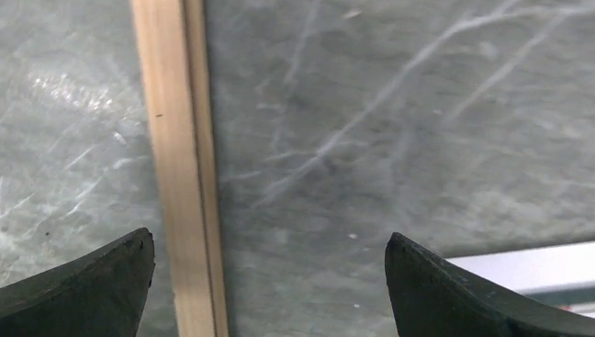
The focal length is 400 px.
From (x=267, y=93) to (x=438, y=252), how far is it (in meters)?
0.119

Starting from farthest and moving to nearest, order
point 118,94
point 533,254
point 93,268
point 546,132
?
point 533,254
point 546,132
point 118,94
point 93,268

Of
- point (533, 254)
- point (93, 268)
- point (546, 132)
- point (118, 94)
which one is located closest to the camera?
point (93, 268)

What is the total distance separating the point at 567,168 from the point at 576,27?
0.065 m

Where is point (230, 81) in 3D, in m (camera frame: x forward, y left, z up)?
(0.157, 0.026, 0.034)

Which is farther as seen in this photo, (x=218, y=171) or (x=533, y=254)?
(x=533, y=254)

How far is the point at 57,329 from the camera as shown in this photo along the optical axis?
0.082 m

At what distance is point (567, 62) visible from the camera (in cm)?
17.3

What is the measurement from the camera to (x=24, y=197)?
163 millimetres

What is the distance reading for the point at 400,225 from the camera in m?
0.193

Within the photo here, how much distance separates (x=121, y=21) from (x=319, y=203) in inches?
4.26

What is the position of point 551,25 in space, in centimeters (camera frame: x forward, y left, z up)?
(16.6, -10.3, 5.8)

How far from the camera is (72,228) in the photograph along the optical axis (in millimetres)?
171

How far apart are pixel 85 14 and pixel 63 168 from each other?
62 mm

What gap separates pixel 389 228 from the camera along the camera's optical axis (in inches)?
7.58

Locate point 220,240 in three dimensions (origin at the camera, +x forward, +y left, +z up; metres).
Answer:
(0.181, 0.036, -0.033)

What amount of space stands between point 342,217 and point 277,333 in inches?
3.02

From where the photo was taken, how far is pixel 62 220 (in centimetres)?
16.9

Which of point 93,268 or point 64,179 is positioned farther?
point 64,179

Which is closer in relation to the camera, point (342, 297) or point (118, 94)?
point (118, 94)

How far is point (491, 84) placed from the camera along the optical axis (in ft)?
0.565

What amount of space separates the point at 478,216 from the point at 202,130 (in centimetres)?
13.9

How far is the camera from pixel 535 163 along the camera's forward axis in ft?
0.623
